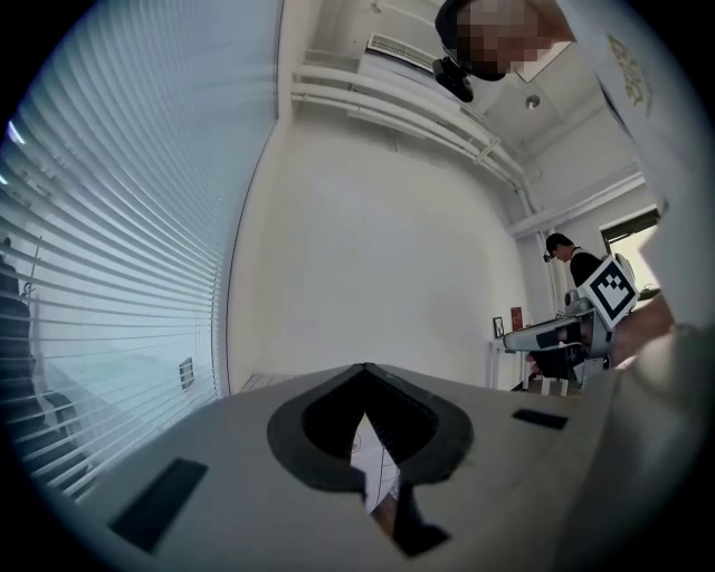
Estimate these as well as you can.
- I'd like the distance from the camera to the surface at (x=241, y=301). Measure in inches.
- About 27.5 in
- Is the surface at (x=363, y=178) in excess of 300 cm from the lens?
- No
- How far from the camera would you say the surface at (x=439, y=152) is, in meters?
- About 1.704 m
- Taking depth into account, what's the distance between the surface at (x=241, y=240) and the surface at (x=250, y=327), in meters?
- About 0.466 m
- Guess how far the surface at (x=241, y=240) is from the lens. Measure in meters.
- About 0.663 m
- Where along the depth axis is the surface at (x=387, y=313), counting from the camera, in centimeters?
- About 106.6 cm
